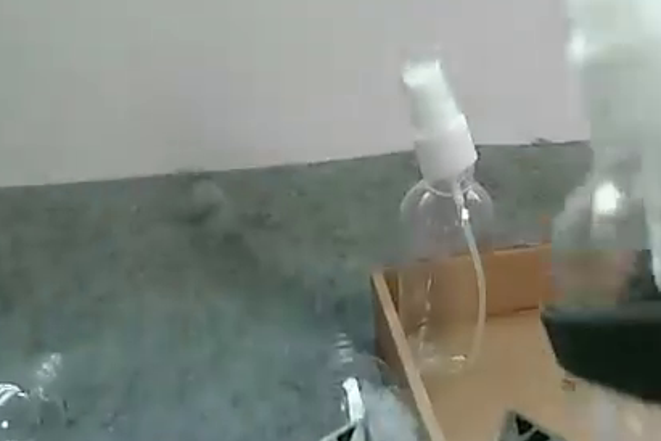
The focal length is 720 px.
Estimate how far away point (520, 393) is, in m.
0.34
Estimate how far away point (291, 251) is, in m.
0.41
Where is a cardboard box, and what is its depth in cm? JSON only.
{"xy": [515, 374], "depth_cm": 34.9}
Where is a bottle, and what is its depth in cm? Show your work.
Pixel: (447, 210)
Edge pixels: (401, 216), (492, 218)
Span in the image = √((492 − 401)² + (218 − 216)²) = 91 px
True span ≈ 3.9 cm
Distance = focal length × true span / span in the image = 720 × 3.9 / 91 = 30.9 cm
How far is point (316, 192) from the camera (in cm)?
46.0
